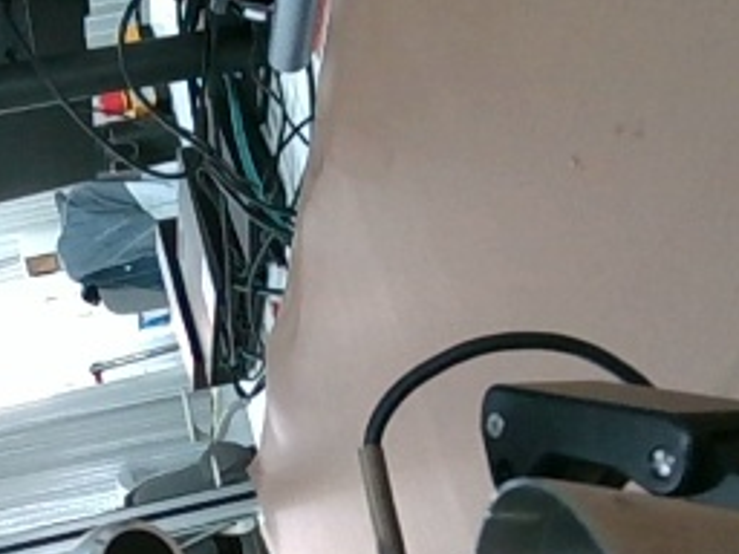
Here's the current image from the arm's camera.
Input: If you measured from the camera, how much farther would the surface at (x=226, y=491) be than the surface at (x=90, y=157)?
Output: 26 centimeters
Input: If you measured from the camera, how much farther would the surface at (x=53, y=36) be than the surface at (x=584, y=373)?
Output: 51 centimeters
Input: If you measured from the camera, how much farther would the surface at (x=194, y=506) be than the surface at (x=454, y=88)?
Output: 83 centimeters
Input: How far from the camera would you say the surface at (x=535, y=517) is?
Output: 15 centimeters
